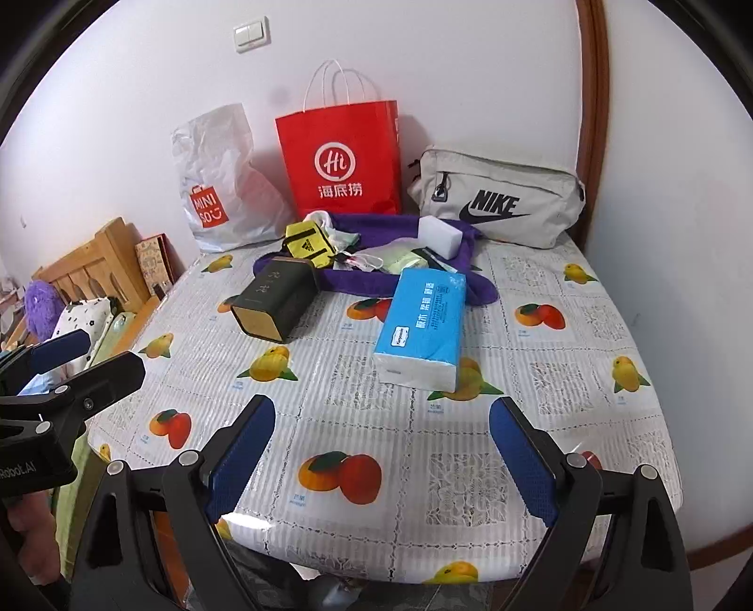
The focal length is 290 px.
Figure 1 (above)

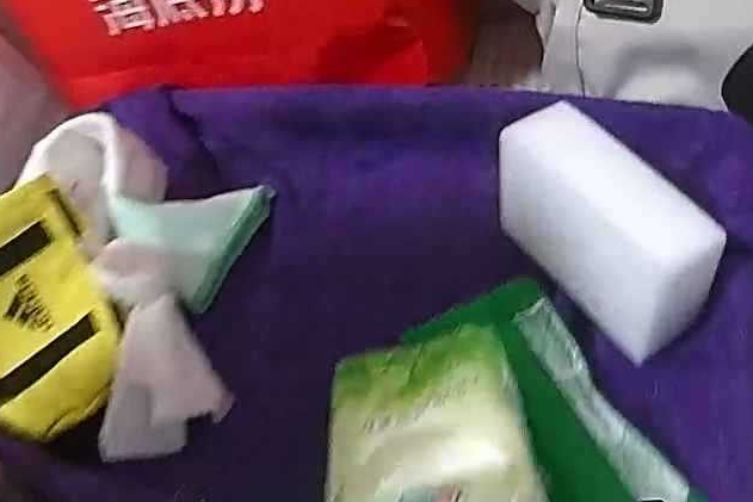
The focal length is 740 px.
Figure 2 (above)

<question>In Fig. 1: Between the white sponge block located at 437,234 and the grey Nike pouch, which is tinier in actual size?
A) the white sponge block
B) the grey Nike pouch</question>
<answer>A) the white sponge block</answer>
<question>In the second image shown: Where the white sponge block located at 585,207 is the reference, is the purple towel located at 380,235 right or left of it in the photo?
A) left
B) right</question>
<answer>A) left</answer>
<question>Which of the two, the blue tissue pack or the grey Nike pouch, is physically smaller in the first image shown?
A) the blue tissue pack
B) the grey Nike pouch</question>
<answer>A) the blue tissue pack</answer>
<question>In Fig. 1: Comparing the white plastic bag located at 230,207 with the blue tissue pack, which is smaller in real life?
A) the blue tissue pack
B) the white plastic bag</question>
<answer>A) the blue tissue pack</answer>
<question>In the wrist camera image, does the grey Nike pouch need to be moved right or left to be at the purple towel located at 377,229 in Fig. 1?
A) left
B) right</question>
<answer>A) left</answer>
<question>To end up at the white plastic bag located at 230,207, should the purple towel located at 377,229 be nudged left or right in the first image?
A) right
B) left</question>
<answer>B) left</answer>
